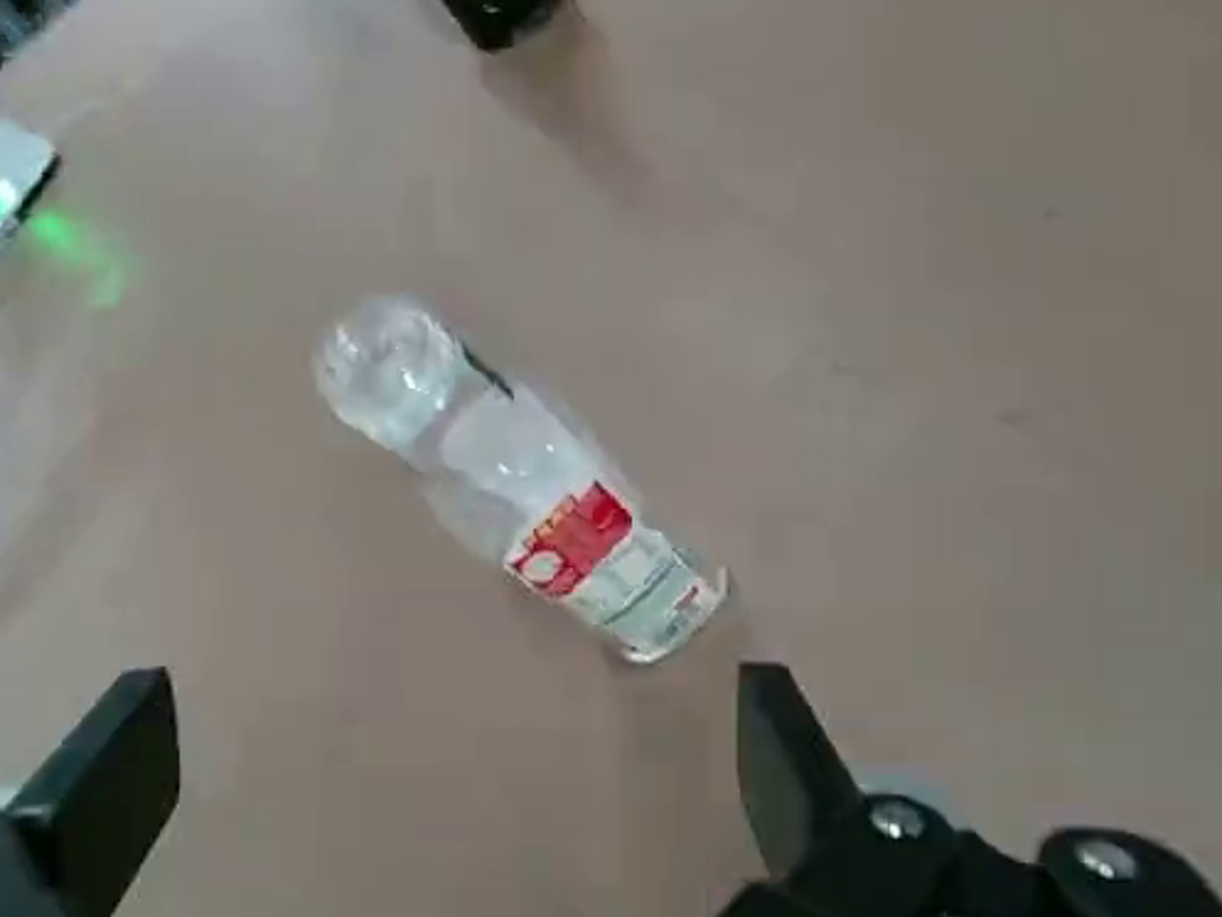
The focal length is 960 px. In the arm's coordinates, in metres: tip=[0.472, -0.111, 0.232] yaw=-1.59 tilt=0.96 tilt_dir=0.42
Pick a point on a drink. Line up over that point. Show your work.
Drink: at (517, 480)
Spot straight below the gripper: (866, 908)
Error right in the picture ≈ -0.046 m
Error up in the picture ≈ 0.102 m
Picture right, in the arm's axes = (cos(yaw), sin(yaw)) = (cos(-1.59), sin(-1.59)) = (-0.019, -1.000)
Picture up, in the arm's axes = (-sin(yaw), cos(yaw)) = (1.000, -0.019)
Move = error right × picture right + error up × picture up = -0.046 × (-0.019, -1.000) + 0.102 × (1.000, -0.019) = (0.103, 0.044) m
New position = tip + move = (0.472, -0.111) + (0.103, 0.044) = (0.575, -0.067) m
Length of the move = √(0.103² + 0.044²) = 0.112 m
Lined up before moving (within 0.02 m)? 0.112 ≥ 0.02, so no
